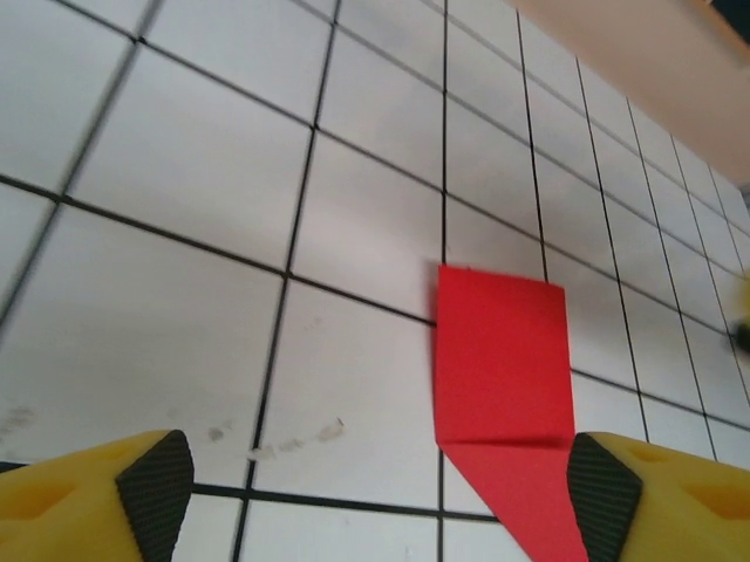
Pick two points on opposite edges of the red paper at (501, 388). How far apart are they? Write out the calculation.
Real size ≈ 15.3 cm
Edges: (492, 275), (514, 536)
Apparent size = sqrt((514 - 492)^2 + (536 - 275)^2) = 262 px
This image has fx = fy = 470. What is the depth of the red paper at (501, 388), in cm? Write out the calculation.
Distance from the camera = focal length * real size / apparent size = 470 * 15.3 / 262 = 27.4 cm
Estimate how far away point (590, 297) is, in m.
0.373
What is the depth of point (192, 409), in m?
0.185
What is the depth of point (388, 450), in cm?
22.6
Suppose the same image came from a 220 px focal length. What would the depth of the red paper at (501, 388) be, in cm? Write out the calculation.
Distance from the camera = focal length * real size / apparent size = 220 * 15.3 / 262 = 12.8 cm
